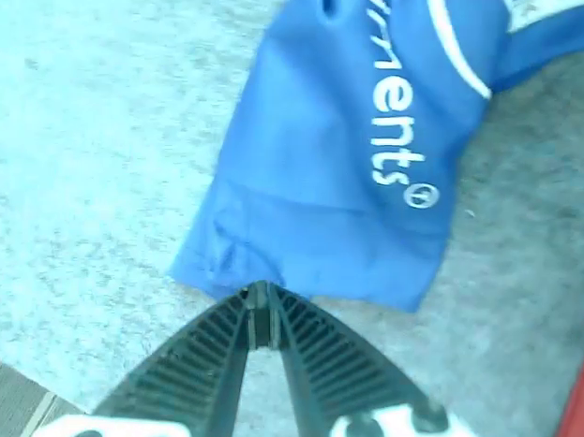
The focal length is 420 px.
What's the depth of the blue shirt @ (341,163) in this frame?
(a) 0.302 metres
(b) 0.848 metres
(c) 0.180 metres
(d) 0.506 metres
(c) 0.180 metres
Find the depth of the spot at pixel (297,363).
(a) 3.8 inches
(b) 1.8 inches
(a) 3.8 inches
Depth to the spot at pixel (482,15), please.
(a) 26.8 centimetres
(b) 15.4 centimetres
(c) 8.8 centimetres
(b) 15.4 centimetres
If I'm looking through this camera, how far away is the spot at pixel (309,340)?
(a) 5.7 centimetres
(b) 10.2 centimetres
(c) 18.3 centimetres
(b) 10.2 centimetres
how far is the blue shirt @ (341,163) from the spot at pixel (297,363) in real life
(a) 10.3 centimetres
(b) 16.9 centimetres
(a) 10.3 centimetres
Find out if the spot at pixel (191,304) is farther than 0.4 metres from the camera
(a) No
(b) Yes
(a) No
